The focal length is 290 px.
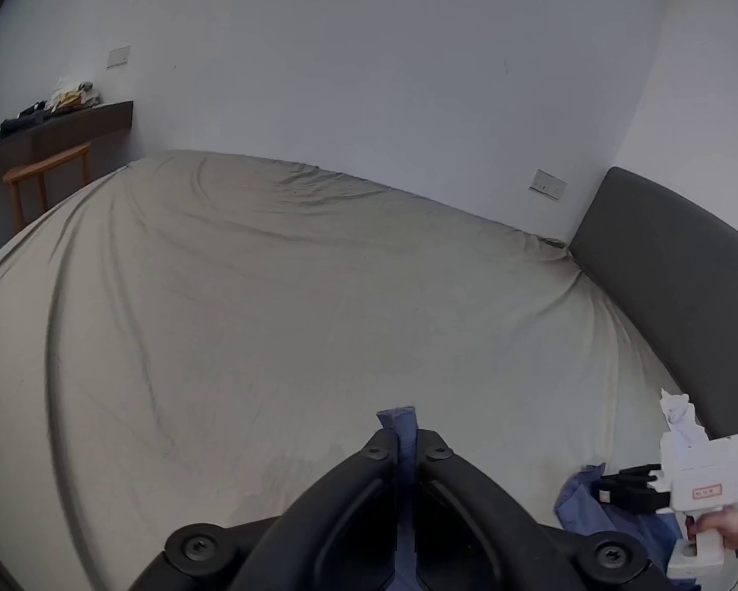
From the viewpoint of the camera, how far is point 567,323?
2.014ft

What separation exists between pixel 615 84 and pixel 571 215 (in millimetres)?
706

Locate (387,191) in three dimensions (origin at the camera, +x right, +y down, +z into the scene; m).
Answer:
(0.064, -0.403, 1.079)

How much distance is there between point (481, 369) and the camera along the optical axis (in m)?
0.427

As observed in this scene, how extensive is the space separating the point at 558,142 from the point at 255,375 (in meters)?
1.359

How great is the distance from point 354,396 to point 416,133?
3.393ft

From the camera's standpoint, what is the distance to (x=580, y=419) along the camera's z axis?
368 mm

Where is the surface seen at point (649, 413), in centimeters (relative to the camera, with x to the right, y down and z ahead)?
(61.6, 26.7, 39.7)

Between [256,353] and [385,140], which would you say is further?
[385,140]

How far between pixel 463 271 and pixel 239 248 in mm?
514

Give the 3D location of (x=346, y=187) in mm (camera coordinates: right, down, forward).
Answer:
(-88, -389, 1002)

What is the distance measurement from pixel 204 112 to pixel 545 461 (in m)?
1.546

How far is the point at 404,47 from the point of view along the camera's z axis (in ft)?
2.690

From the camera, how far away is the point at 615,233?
0.877 meters

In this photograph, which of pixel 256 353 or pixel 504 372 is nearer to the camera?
pixel 256 353

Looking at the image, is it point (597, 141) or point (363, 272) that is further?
point (597, 141)

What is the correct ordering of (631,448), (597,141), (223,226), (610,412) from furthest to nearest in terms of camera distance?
(597,141)
(223,226)
(610,412)
(631,448)

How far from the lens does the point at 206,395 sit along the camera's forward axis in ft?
0.958

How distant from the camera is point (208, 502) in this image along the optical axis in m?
0.202

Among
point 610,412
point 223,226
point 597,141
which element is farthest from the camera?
point 597,141

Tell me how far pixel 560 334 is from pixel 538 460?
0.366 metres

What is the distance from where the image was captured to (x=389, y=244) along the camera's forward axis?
701 millimetres

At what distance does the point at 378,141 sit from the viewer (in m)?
1.046
